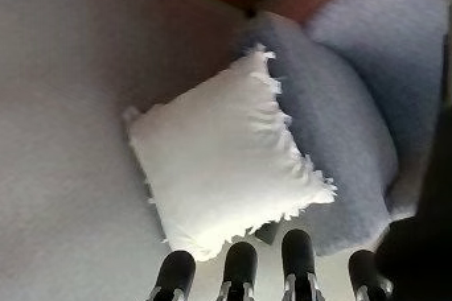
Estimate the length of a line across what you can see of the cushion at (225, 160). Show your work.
Physical span ~ 33.1 cm
Edge pixels: (192, 89), (257, 226)
Span in the image = sqrt((257 - 192)**2 + (226 - 89)**2) = 152 px
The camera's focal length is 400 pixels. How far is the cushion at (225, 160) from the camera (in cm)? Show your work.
Depth = focal length * physical span / span in the image = 400 * 33.1 / 152 = 87.1 cm
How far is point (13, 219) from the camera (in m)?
0.673
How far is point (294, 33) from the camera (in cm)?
99.8
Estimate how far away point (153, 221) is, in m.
0.884
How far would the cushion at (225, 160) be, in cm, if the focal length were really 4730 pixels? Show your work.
Depth = focal length * physical span / span in the image = 4730 * 33.1 / 152 = 1030.0 cm
